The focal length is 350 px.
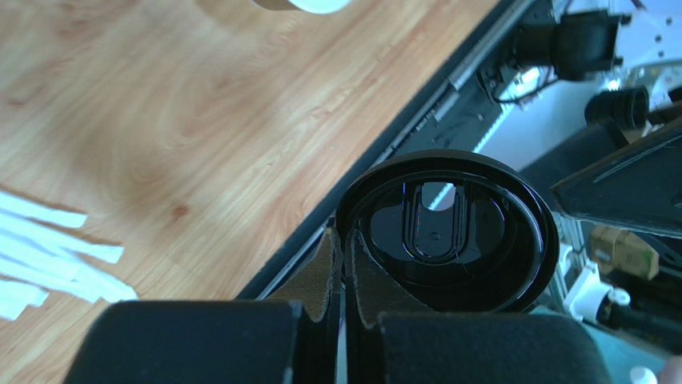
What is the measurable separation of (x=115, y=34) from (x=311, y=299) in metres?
0.297

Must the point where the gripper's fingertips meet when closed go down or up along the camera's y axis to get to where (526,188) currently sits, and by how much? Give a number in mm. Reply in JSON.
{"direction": "up", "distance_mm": 21}

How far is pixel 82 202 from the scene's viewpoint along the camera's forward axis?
285mm

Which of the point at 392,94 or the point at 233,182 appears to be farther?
the point at 392,94

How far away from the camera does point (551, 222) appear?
0.453 ft

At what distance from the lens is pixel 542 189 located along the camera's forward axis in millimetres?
201

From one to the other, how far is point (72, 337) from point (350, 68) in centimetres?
38.1

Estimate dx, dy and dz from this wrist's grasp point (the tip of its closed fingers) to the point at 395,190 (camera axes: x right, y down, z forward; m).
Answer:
(0.022, -0.021, 0.000)

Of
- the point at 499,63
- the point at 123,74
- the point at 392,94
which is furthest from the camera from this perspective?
the point at 499,63

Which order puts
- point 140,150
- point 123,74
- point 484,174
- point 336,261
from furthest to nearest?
1. point 140,150
2. point 123,74
3. point 484,174
4. point 336,261

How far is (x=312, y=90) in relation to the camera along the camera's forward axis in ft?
1.234

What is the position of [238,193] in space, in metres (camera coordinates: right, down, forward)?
(-0.112, -0.002, 0.360)

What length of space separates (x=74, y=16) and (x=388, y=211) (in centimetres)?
27.5

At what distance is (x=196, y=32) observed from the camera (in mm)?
298

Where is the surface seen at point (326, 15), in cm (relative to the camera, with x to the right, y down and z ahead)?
(-2.1, -18.9, 36.2)

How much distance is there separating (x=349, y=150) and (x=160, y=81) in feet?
0.705

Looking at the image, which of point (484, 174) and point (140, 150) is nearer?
point (484, 174)

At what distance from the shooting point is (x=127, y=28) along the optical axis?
27.0 centimetres

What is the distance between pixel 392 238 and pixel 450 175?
0.136 ft

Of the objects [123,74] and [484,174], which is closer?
[484,174]

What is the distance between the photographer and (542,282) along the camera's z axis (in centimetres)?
14.9

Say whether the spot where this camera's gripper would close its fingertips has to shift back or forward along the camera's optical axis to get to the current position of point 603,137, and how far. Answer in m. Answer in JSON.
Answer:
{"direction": "forward", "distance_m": 0.050}

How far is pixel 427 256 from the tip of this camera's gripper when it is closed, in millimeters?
42

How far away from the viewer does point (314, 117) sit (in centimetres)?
38.7

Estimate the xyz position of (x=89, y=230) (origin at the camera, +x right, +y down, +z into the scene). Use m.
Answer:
(-0.220, 0.030, 0.292)

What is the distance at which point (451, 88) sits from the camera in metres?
0.500

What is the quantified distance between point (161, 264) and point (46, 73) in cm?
18.2
